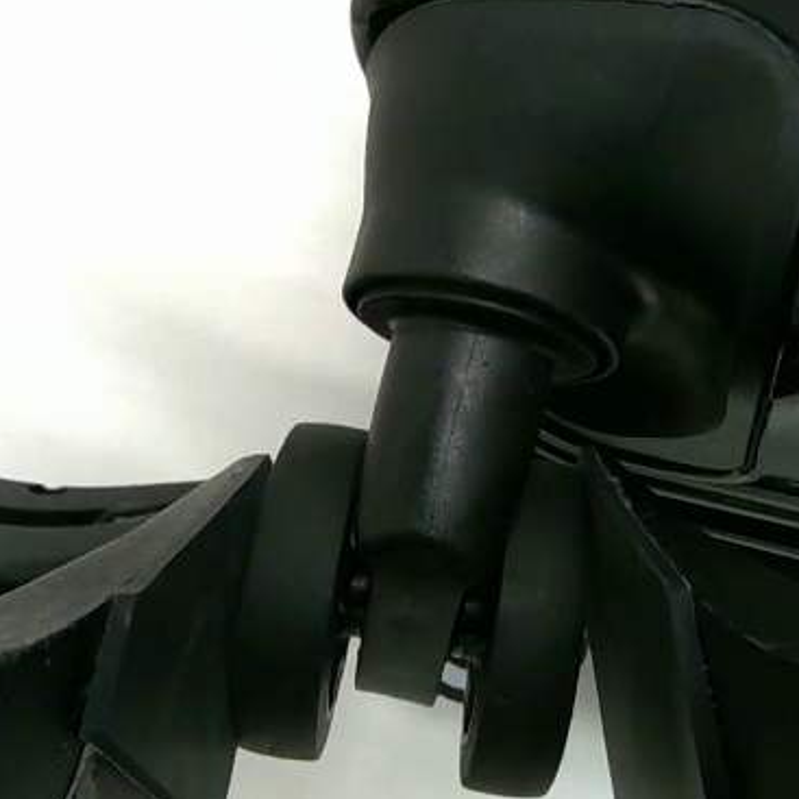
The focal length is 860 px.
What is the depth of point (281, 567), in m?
0.127
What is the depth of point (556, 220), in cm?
12.5
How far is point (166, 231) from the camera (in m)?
0.417
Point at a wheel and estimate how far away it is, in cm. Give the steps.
Location: (288, 647)
Opposite edges: (275, 756), (316, 426)
Apparent size = sqrt((316 - 275)^2 + (756 - 426)^2) = 333 px
Real size: about 5.1 cm
Distance = focal length * real size / apparent size = 860 * 5.1 / 333 = 13.2 cm
